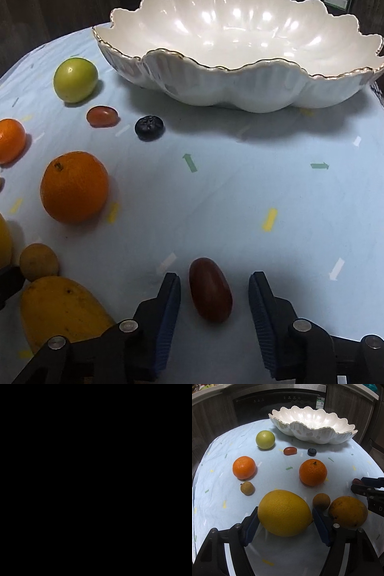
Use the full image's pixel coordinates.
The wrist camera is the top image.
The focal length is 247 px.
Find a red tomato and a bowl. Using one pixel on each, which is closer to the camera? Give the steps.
Red tomato: pixel (210, 289), depth ≈ 11.3 cm
Bowl: pixel (250, 95), depth ≈ 13.7 cm
Depths: 11.3 < 13.7
Answer: red tomato
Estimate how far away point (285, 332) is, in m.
0.077
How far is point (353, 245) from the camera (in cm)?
13.3
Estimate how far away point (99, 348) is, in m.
0.065
